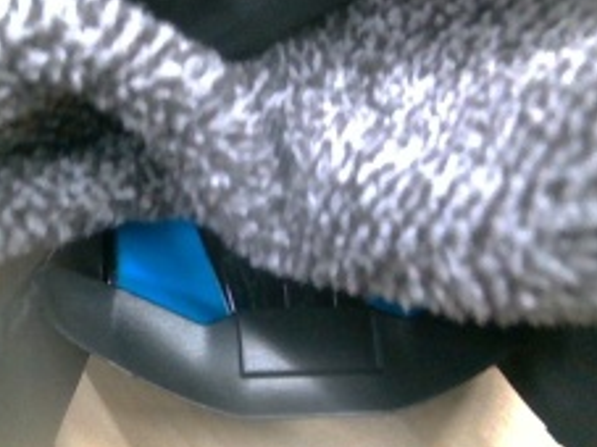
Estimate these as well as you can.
Prompt: Is the blue-and-black toy @ 243,316 nearer to the camera than the surface at 145,435, or the other way round?
Response: the blue-and-black toy @ 243,316

Prompt: Is the surface at 558,393 nearer to the camera than the surface at 253,145, or the other way round?
Response: the surface at 253,145

Prompt: From this vantage point, how far off is the surface at 135,301 (m)?
Response: roughly 0.071 metres

Prompt: How far away does the surface at 222,364 sit from the point where this was shot (m)?
Response: roughly 0.069 metres

Prompt: How much distance lies between the blue-and-black toy @ 243,316 and the surface at 558,393, point to point (m)?
Response: roughly 0.044 metres

Prompt: How much distance separates the camera from the surface at 358,382 (m)?
Response: roughly 0.070 metres

Prompt: What depth does the camera see the surface at 185,311 at (m)?
Response: roughly 0.073 metres

